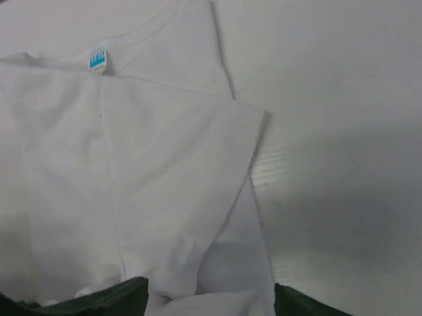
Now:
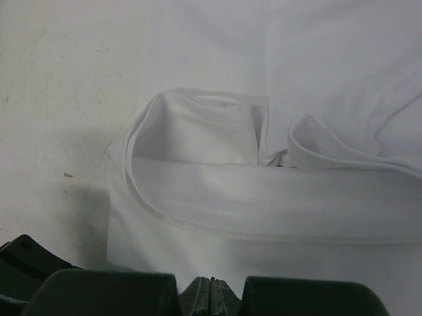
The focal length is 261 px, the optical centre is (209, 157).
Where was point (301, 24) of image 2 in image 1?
[142, 188]
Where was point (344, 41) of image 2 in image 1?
[171, 195]
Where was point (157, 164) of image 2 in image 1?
hidden
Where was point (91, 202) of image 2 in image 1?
out of view
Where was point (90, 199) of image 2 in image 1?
out of view
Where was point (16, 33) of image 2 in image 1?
out of view
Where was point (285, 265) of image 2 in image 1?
out of view
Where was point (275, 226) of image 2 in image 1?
out of view
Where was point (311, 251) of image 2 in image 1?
out of view
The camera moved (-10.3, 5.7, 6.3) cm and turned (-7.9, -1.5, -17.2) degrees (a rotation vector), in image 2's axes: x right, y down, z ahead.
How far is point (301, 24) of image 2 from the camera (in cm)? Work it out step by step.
Match in image 1: (142, 188)
Lens distortion: small
Corrected for the turn = (142, 188) rotated by (7.9, 1.5, 17.2) degrees = (148, 132)
Parallax in x = 148 - 301 = -153 px
Pixels from centre = 148 - 209 = -61 px
Depth = (focal length * move right - pixels from centre * move ahead) / parallax = (261 * (-10.3) - (-61) * 6.3) / (-153) = (-2688.3 - (-384.3)) / (-153) = -2304 / (-153) = 15.1 cm
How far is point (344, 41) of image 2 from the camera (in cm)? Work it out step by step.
Match in image 1: (171, 195)
Lens distortion: small
Corrected for the turn = (171, 195) rotated by (7.9, 1.5, 17.2) degrees = (174, 147)
Parallax in x = 174 - 344 = -170 px
Pixels from centre = 174 - 209 = -35 px
Depth = (focal length * move right - pixels from centre * move ahead) / parallax = (261 * (-10.3) - (-35) * 6.3) / (-170) = (-2688.3 - (-220.5)) / (-170) = -2467.8 / (-170) = 14.5 cm
